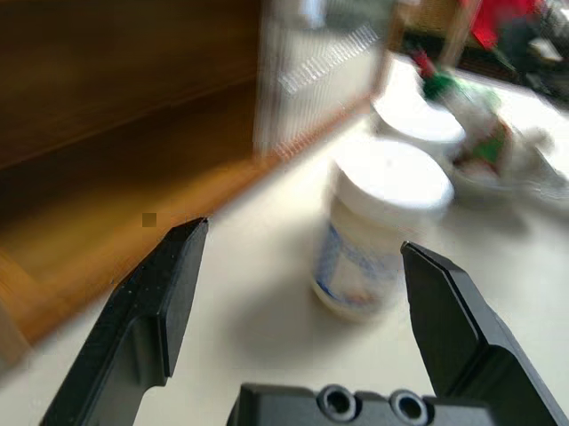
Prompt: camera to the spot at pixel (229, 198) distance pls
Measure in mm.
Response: 288

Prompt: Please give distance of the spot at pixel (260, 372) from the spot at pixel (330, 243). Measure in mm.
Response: 79

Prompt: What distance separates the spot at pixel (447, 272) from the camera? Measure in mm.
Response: 88

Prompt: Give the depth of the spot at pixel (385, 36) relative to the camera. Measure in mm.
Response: 428

